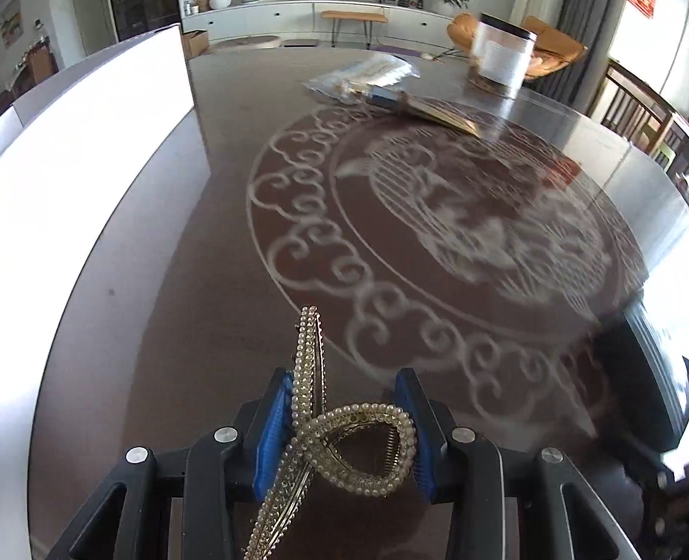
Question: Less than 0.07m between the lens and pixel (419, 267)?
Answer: No.

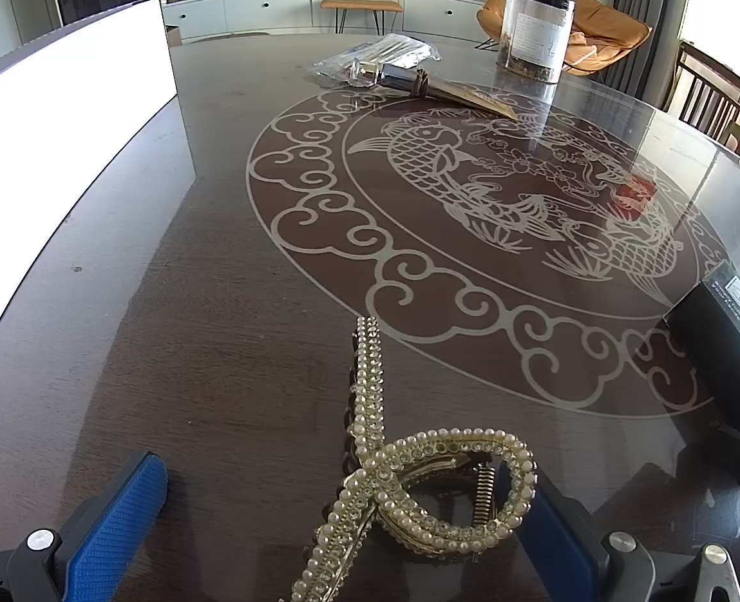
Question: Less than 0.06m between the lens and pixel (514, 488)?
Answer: No.

